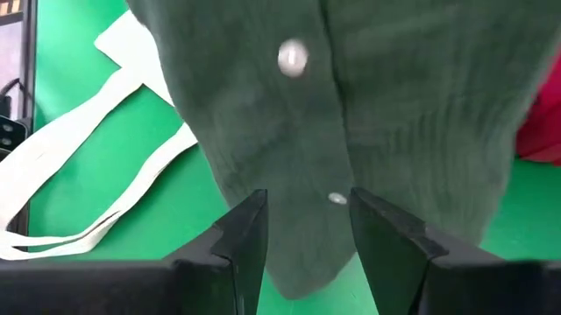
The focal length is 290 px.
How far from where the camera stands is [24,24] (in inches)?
16.55

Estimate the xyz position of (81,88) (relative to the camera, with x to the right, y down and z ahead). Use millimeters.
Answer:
(-263, -92, 375)

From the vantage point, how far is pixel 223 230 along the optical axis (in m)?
0.07

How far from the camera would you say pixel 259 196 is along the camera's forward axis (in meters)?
0.10

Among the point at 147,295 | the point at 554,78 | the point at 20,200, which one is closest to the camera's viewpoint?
the point at 147,295

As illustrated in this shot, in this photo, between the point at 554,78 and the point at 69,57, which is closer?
the point at 554,78

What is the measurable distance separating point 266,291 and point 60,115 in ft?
1.11

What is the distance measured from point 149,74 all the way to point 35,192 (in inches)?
7.63

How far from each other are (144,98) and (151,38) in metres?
0.09

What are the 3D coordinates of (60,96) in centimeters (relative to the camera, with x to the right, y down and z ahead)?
(-28.9, -8.1, 37.4)

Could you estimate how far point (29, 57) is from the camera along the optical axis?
400 mm

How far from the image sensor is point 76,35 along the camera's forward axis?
0.41m

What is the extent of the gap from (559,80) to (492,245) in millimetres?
163

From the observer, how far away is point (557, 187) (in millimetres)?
301

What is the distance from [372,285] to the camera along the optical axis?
0.09m

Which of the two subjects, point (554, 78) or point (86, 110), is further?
point (86, 110)

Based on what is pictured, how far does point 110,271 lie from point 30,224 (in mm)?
392

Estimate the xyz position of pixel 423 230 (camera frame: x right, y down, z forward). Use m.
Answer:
(0.036, 0.018, 0.070)

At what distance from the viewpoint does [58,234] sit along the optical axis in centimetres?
31.4

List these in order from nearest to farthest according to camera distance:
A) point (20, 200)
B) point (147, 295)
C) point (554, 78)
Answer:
point (147, 295), point (554, 78), point (20, 200)

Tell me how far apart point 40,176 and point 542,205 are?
560 mm

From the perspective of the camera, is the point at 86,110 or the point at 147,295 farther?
the point at 86,110

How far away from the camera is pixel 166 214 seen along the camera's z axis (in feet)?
1.03
